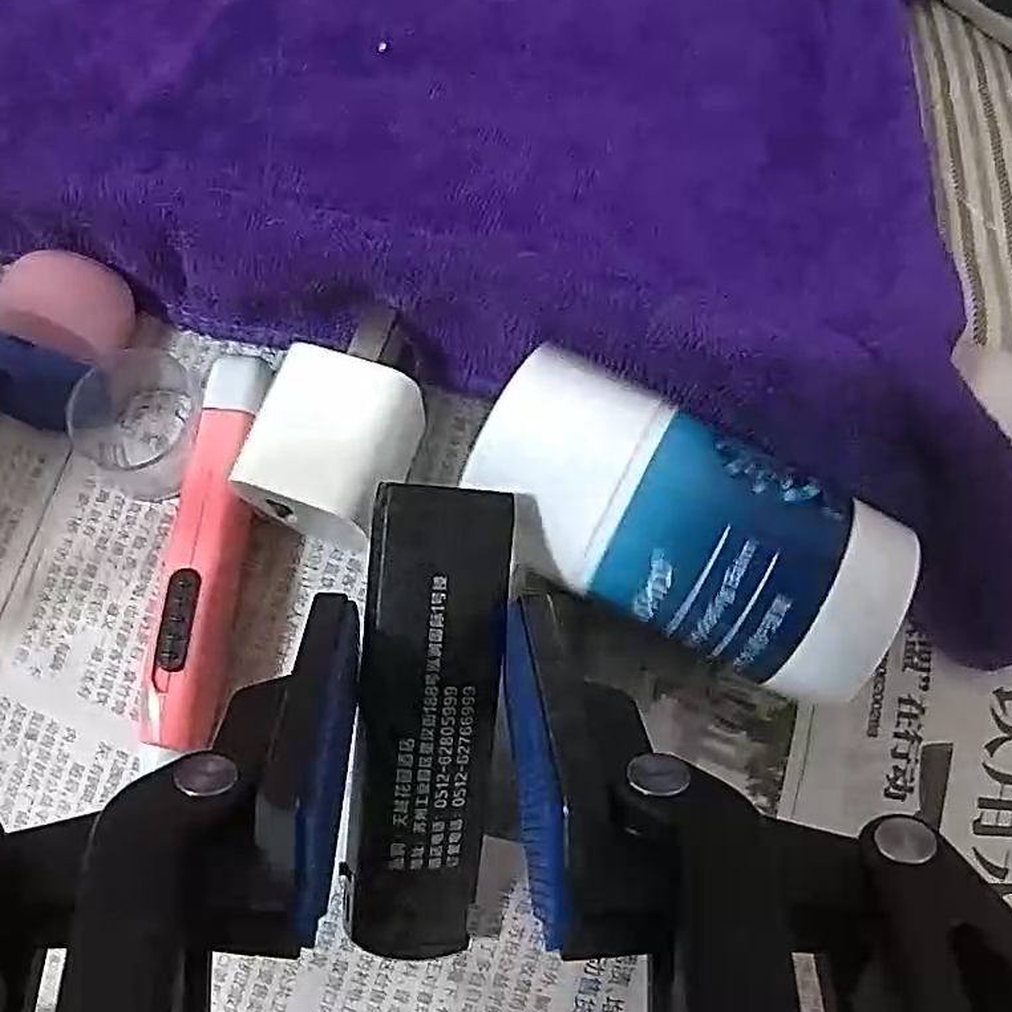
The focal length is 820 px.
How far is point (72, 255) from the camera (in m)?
0.168
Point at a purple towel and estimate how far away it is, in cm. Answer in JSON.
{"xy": [521, 73], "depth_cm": 20.3}
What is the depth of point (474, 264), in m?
0.137
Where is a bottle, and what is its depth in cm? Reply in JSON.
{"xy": [662, 517], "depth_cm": 11.7}
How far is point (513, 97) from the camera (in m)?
0.199
